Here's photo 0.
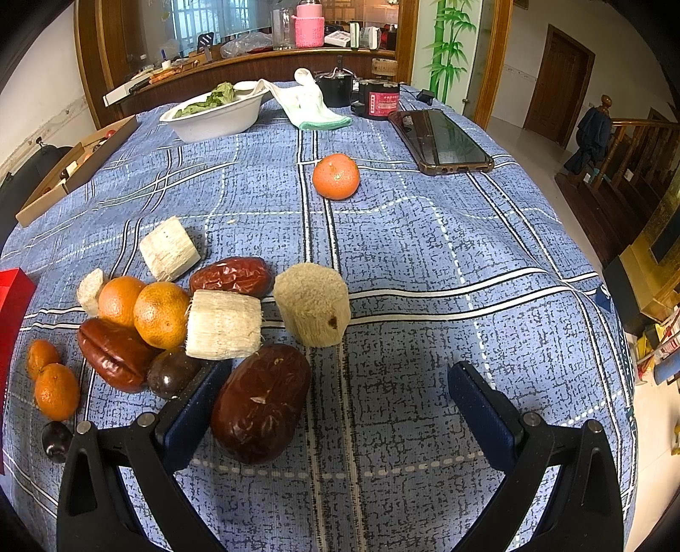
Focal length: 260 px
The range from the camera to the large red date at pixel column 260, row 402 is 8.1 centimeters.
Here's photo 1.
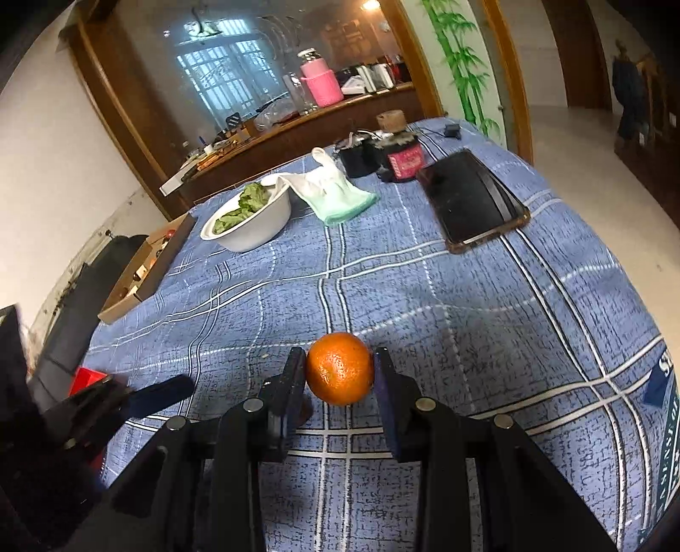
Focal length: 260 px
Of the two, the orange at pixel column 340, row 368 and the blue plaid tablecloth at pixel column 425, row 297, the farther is the blue plaid tablecloth.
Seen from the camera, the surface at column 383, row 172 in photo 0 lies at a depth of 21.4 centimeters.
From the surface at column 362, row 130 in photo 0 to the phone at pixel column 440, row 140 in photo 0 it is 9.1 centimeters.
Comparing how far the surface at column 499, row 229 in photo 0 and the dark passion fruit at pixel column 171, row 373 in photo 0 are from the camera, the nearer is the dark passion fruit at pixel column 171, row 373 in photo 0.
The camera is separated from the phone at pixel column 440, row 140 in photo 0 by 23.2 centimeters.
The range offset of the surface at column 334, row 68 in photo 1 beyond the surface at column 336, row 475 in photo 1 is 48.0 centimeters.
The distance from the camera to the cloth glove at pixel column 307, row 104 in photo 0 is 26.6 centimeters.
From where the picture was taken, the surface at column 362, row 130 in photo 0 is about 26.6 centimeters away.
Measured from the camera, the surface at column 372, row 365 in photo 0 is 11.4 centimeters away.
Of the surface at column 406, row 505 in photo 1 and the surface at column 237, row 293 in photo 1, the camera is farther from the surface at column 237, row 293 in photo 1.
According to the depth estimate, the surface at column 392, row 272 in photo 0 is 14.4 centimeters from the camera.
